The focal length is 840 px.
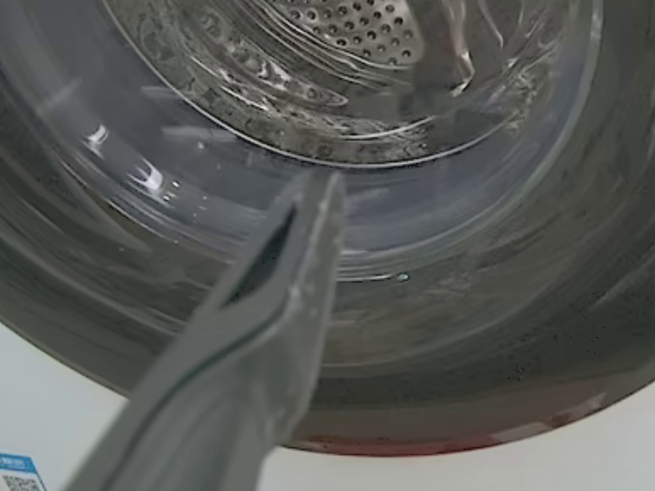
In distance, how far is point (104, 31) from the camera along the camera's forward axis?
45.2 centimetres

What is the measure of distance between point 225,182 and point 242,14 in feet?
0.298

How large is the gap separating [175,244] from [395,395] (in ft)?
0.453

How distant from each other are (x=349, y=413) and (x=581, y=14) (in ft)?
0.780

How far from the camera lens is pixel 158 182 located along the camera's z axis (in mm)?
465

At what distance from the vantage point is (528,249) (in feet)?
1.266

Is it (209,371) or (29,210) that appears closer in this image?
(209,371)

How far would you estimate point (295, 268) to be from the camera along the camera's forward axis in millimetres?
96

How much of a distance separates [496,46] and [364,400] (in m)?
0.194

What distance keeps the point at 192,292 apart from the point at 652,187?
24.4cm

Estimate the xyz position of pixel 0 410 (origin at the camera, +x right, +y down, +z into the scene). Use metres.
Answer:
(-0.213, 0.107, 0.615)

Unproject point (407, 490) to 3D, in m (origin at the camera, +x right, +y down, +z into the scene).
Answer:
(0.052, 0.158, 0.560)

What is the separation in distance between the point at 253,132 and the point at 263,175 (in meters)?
0.024

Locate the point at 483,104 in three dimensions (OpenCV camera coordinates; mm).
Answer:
(78, -73, 416)

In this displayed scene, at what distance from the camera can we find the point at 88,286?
1.561ft

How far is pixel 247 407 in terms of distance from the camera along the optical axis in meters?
0.086

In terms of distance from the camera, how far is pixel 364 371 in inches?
17.21

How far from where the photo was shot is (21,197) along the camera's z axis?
1.511 ft

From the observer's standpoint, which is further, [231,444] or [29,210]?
[29,210]

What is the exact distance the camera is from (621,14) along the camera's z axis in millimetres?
310
